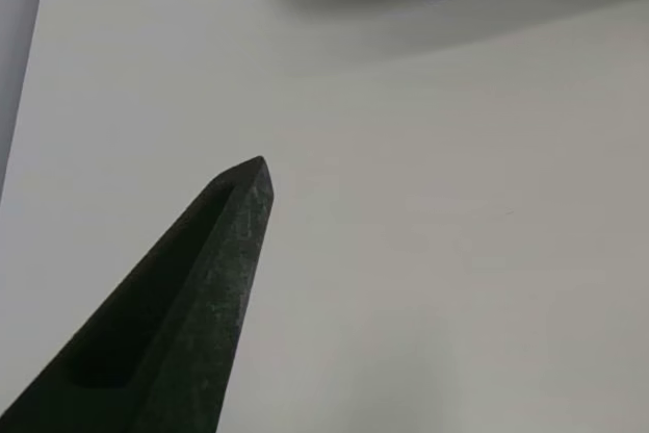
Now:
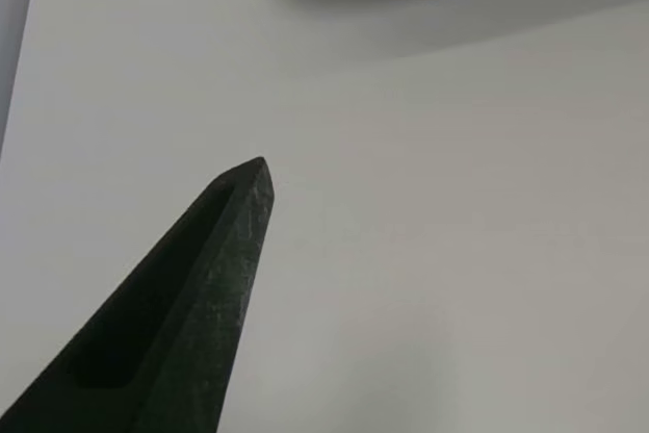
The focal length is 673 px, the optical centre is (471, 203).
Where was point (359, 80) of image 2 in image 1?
[357, 81]
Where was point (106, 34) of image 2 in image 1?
[112, 40]
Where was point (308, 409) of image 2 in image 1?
[307, 396]
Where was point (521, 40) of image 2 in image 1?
[515, 40]
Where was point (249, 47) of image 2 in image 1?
[250, 50]
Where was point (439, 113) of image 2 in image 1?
[435, 112]
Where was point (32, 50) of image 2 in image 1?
[40, 56]
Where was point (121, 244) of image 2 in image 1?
[125, 239]
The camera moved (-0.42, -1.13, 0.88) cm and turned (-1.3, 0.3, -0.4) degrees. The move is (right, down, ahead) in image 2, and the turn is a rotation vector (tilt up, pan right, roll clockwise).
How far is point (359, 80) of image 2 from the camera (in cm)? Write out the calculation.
In image 1: (357, 81)
Lens distortion: small
Corrected for the turn = (357, 81) rotated by (1.3, -0.3, 0.4) degrees = (354, 64)
Disparity in y = 64 - 80 = -16 px
Pixels from centre = 64 - 203 = -139 px
Depth = (focal length * move down - pixels from centre * move ahead) / disparity = (673 * (-1.13) - (-139) * 0.88) / (-16) = (-760.49 - (-122.32)) / (-16) = -638.17 / (-16) = 39.9 cm
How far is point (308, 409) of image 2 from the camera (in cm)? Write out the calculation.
In image 1: (307, 396)
Lens distortion: small
Corrected for the turn = (307, 396) rotated by (1.3, -0.3, 0.4) degrees = (303, 379)
Disparity in y = 379 - 409 = -30 px
Pixels from centre = 379 - 203 = 176 px
Depth = (focal length * move down - pixels from centre * move ahead) / disparity = (673 * (-1.13) - 176 * 0.88) / (-30) = (-760.49 - 154.88) / (-30) = -915.37 / (-30) = 30.5 cm
